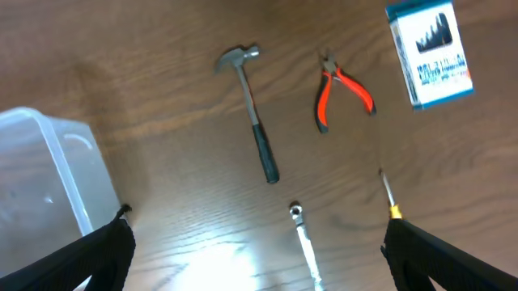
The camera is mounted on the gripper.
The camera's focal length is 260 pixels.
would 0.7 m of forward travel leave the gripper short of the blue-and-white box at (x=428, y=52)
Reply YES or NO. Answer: NO
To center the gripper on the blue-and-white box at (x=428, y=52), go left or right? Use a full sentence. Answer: To center on the blue-and-white box at (x=428, y=52), the arm must translate right.
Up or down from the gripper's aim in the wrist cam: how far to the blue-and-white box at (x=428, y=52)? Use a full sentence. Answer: In the gripper's own frame, the blue-and-white box at (x=428, y=52)'s up/down displacement from the approach line is 0.038 m up.
